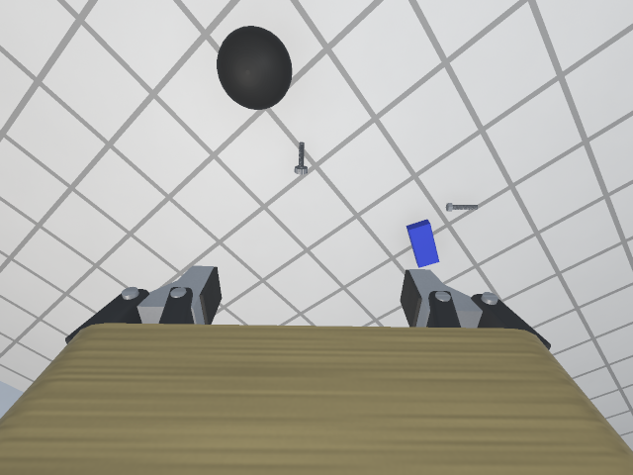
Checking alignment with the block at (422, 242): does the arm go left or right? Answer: right
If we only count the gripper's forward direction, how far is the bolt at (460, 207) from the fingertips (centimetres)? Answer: 12.7 cm
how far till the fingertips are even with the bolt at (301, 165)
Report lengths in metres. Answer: 0.126 m
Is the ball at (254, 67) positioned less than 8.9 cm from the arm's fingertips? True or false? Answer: false
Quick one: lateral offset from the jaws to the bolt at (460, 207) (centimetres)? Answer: right by 11.4 cm
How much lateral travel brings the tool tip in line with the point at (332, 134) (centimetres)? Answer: right by 1.4 cm
